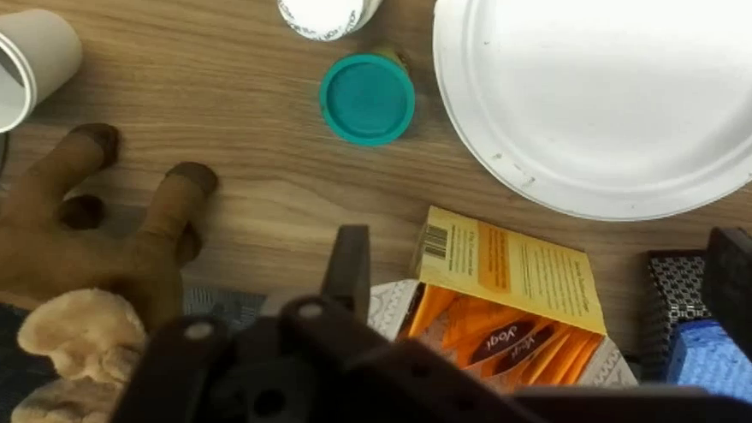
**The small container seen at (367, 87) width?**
5.1 cm

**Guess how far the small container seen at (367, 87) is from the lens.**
32.9 cm

